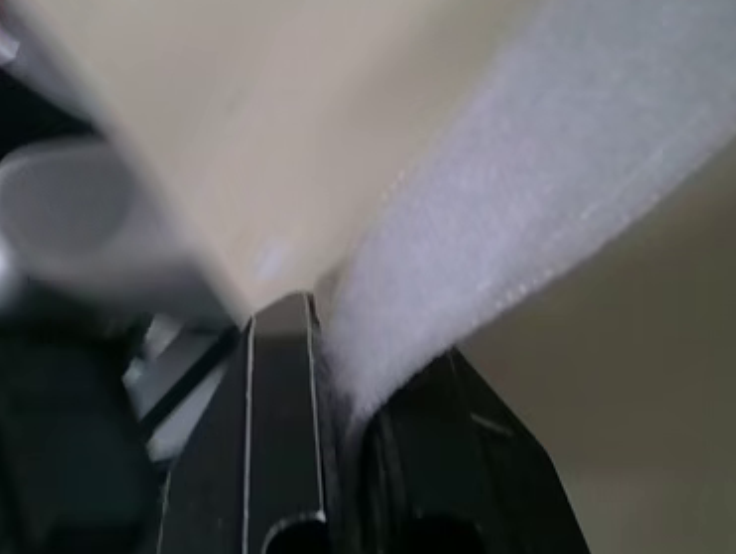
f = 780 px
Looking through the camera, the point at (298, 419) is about 0.068 m away.
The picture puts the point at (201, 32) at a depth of 0.138 m.
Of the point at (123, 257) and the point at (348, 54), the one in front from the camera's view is the point at (348, 54).
